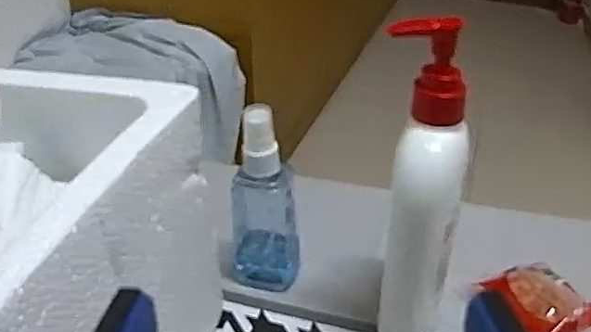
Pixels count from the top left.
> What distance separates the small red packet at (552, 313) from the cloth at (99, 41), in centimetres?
134.7 centimetres.
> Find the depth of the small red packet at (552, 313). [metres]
0.323 metres.
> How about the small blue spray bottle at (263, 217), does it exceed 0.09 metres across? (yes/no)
No.
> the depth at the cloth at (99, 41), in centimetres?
140.3 centimetres.
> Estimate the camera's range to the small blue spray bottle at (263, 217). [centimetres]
35.7 centimetres.
